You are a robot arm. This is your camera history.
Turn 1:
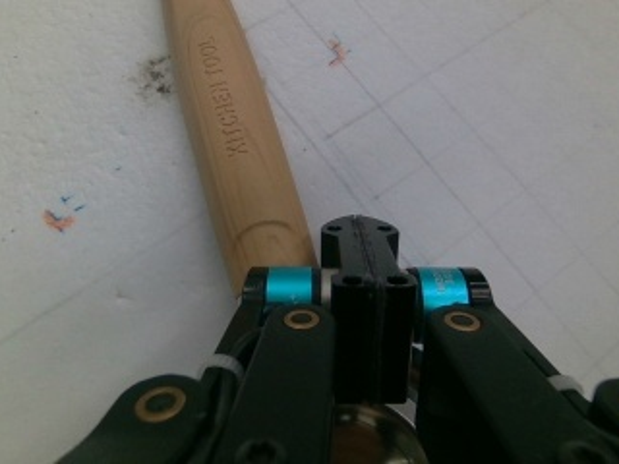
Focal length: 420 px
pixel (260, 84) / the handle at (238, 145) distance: 2.4 centimetres
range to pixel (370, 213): 12.4 centimetres
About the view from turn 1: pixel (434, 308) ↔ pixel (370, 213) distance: 4.7 centimetres
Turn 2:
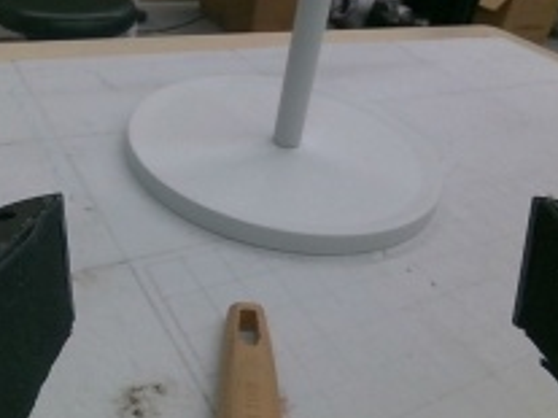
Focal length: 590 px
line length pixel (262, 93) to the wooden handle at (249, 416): 29.7 centimetres
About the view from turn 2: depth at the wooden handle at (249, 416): 20.8 centimetres
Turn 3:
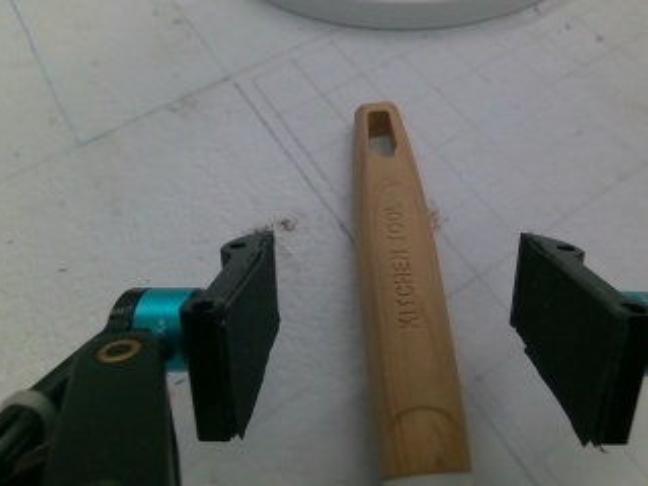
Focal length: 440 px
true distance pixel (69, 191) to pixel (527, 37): 19.7 centimetres
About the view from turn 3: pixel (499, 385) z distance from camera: 12.1 centimetres
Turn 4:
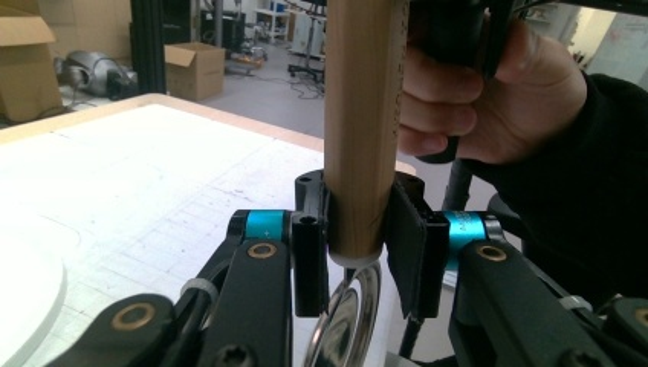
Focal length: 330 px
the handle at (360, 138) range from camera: 9.0 centimetres
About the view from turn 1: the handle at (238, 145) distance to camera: 11.9 centimetres
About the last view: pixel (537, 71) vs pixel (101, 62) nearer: Pixel (537, 71)
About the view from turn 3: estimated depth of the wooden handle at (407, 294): 11.8 centimetres
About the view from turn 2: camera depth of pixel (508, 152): 47.4 centimetres
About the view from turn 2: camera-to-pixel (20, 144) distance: 35.7 centimetres
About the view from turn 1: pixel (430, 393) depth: 7.1 centimetres
